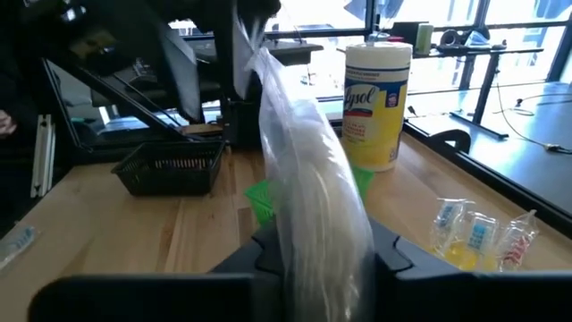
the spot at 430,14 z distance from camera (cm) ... 338.3
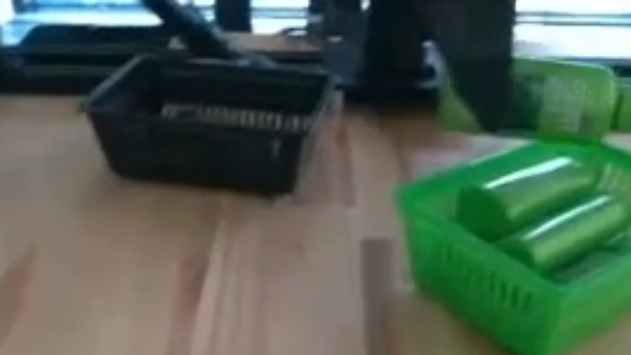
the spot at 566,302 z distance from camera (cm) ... 34.1
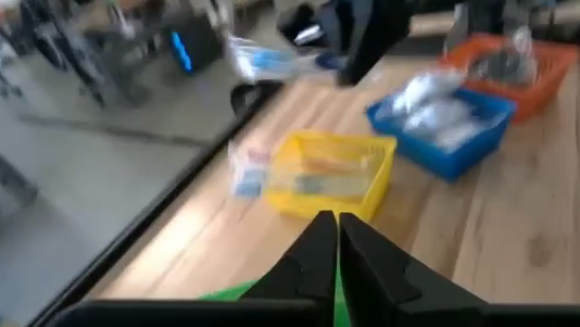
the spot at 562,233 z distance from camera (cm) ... 32.2
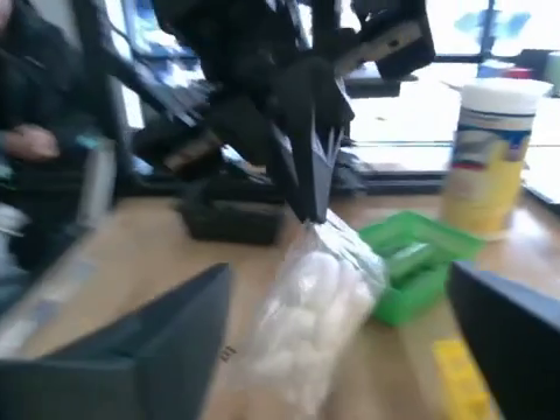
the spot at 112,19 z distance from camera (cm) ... 59.3
